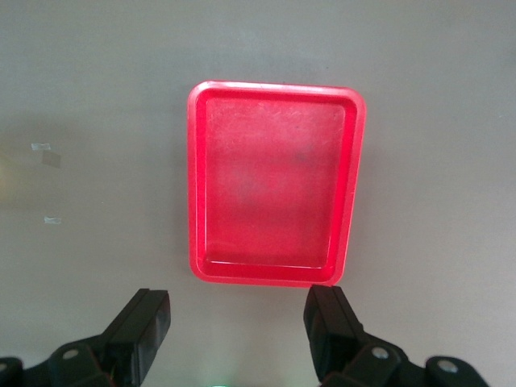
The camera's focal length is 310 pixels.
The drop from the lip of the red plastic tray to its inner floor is 1 inch.
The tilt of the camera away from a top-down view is 16°.
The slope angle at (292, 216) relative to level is 0°.
